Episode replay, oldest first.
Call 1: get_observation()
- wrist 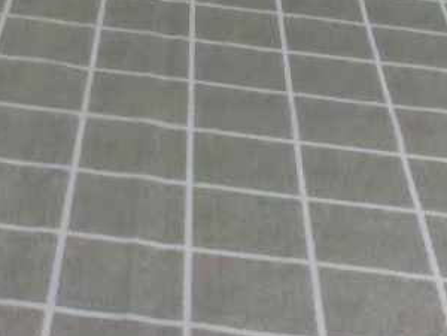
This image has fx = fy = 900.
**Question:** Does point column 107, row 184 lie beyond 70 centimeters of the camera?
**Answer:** no

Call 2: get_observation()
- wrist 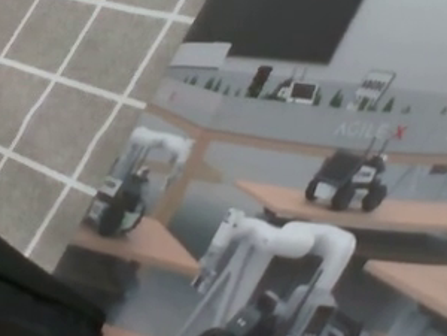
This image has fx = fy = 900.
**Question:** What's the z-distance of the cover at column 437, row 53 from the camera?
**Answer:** 23.4 centimeters

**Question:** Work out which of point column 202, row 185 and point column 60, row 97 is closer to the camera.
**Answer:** point column 202, row 185

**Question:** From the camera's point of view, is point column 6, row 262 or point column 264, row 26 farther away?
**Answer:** point column 264, row 26

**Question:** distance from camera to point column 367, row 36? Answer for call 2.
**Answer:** 24.9 centimeters

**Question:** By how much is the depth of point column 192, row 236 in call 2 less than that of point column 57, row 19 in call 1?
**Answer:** 11.4 centimeters

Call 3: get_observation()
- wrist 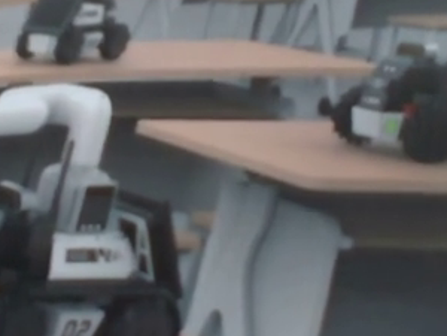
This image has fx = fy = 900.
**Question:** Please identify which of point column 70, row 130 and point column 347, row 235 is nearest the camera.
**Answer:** point column 347, row 235

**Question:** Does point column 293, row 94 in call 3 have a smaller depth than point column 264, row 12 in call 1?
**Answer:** yes

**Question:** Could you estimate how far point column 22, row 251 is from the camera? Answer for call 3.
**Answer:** 15.3 centimeters

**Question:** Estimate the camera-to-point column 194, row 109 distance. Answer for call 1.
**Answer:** 33.6 centimeters

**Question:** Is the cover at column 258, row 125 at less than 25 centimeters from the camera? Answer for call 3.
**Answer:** yes

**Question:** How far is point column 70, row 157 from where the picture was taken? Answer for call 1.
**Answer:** 30.1 centimeters

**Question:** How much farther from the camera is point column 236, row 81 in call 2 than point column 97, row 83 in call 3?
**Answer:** 10.4 centimeters

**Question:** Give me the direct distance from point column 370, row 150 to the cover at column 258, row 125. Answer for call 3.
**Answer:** 1.9 centimeters

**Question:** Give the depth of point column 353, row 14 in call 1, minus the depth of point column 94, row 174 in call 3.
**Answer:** 25.5 centimeters

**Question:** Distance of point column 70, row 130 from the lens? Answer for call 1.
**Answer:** 31.2 centimeters

